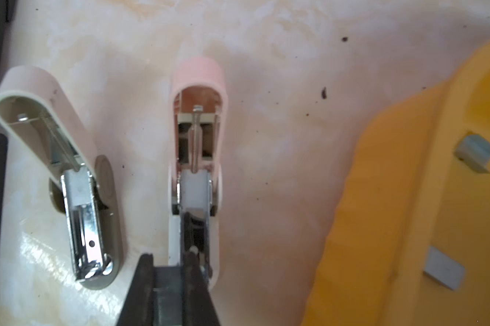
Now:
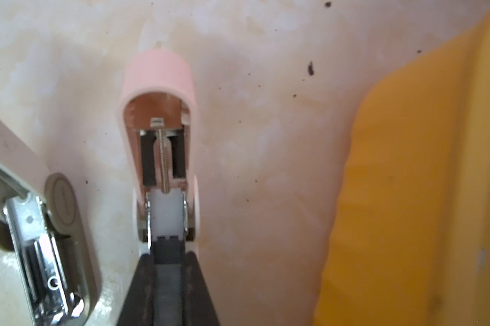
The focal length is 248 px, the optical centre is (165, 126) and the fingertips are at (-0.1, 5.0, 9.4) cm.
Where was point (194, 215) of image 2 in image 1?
[218, 194]
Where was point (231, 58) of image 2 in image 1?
[254, 77]
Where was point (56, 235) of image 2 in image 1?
[99, 205]
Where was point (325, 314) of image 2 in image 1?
[316, 300]
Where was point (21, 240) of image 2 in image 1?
[71, 205]
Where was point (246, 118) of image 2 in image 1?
[263, 129]
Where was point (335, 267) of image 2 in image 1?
[328, 262]
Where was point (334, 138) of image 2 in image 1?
[339, 155]
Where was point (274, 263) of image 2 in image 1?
[276, 255]
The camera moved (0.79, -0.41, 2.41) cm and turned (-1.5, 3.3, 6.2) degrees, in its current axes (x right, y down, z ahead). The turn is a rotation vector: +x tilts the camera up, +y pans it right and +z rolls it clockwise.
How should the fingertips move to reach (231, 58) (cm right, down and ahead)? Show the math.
Same point in image 1: (254, 77)
Lens distortion: small
Without the rotation = (254, 77) rotated by (1.5, -3.3, -6.2) degrees = (233, 63)
Shift in y = 63 - 58 = 5 px, too small to triangulate
Depth by eye ≈ 13.2 cm
Right of the camera ≈ 3.5 cm
Down from the camera ≈ -3.4 cm
From the fingertips = (right, down, depth) - fingertips = (3.5, -3.4, 13.2) - (-0.1, 5.0, 9.4) = (3.6, -8.4, 3.8) cm
Between the fingers? no
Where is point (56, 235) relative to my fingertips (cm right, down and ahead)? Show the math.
Same point in image 1: (99, 205)
Lens distortion: small
Without the rotation = (99, 205) rotated by (1.5, -3.3, -6.2) degrees = (93, 207)
Shift in x = 93 - 56 = 37 px
Pixels from centre = 93 - 165 = -72 px
Depth = (focal length · move right - pixels from centre · move ahead) / shift = (248 · 0.79 - (-72) · 2.41) / 37 = (195.92 - (-173.52)) / 37 = 369.44 / 37 = 10.0 cm
Right of the camera ≈ -4.4 cm
Down from the camera ≈ 4.1 cm
From the fingertips = (right, down, depth) - fingertips = (-4.4, 4.1, 10.0) - (-0.1, 5.0, 9.4) = (-4.3, -0.9, 0.6) cm
Between the fingers? maybe
